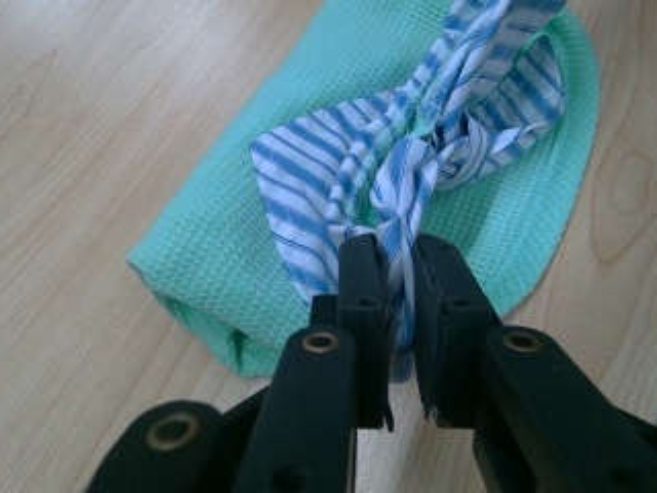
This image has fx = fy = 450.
The green cloth @ (220,247) is how far from the camera in inches?
Answer:
5.6
So how far away from us is the spot at pixel (629,257) in this picture in inches?
Answer:
5.5
How far does the camera sit from the spot at pixel (120,399) in inches?
Answer:
6.3
what is distance of the spot at pixel (173,239) to the camera
Answer in inches.
Answer:
5.6
Give me the depth of the spot at pixel (165,370). Answer in inches.
Answer:
6.3
In this image, is the spot at pixel (60,452) over 3 in away from the camera? Return a boolean.
Answer:
True
is the camera less than 20 in away from the spot at pixel (126,179)
Return a boolean.
Answer:
True
Depth to the spot at pixel (58,354), please. Answer in inches.
Answer:
6.8
